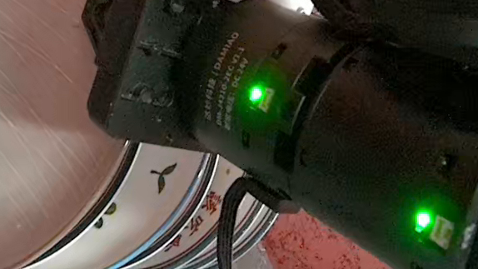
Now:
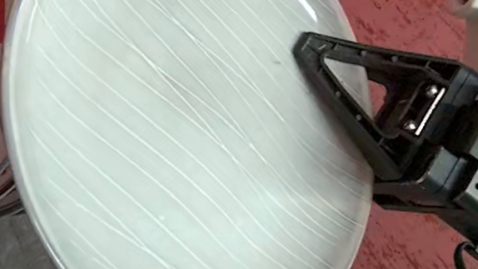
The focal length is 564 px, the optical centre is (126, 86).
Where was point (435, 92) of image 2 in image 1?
moved
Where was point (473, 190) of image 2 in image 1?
moved
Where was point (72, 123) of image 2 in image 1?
hidden
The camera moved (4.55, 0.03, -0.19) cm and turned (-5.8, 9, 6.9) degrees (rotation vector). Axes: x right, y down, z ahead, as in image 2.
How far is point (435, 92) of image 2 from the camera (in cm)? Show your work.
Match in image 1: it moved, so can't triangulate
Depth ≈ 28.2 cm
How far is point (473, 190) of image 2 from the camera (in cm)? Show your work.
Match in image 1: it moved, so can't triangulate
Depth ≈ 24.8 cm
